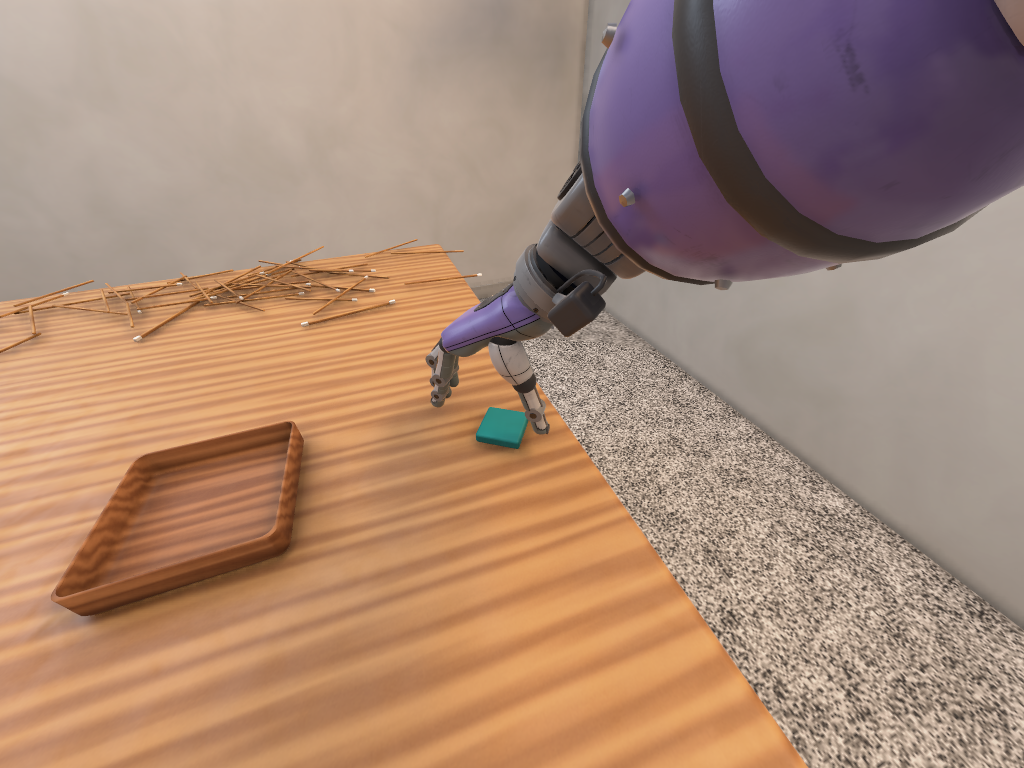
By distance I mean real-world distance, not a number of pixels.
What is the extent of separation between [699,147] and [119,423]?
62.1 centimetres

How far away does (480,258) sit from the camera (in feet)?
7.36

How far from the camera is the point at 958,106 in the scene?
6.7 cm

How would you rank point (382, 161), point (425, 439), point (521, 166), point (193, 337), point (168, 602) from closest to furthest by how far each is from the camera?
point (168, 602), point (425, 439), point (193, 337), point (382, 161), point (521, 166)

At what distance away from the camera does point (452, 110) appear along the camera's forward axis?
1774mm

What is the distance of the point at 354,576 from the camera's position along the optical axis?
27.7cm

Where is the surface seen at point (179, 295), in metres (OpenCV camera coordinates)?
(-0.675, -0.180, 0.731)

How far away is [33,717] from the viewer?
0.22 meters

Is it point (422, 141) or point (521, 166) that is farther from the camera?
point (521, 166)

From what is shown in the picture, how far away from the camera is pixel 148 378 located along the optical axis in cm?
49.9

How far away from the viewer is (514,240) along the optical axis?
7.392 feet

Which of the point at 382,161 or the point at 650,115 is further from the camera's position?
the point at 382,161

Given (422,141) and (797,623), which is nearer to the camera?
(797,623)

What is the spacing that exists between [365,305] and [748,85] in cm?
67.7

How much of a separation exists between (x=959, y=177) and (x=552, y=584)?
0.920ft

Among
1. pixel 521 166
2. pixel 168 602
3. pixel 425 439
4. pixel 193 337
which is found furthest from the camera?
pixel 521 166

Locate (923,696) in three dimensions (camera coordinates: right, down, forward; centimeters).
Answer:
(86.2, 65.4, 75.4)

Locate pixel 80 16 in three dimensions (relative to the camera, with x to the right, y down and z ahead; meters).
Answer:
(-1.512, -1.288, 1.261)

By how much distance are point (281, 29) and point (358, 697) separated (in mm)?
2178

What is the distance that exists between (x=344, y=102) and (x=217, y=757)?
2.13 meters

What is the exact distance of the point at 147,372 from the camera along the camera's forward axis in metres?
0.51

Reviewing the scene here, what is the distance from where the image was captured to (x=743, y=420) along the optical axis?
1.42 m

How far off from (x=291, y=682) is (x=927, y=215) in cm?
35.8
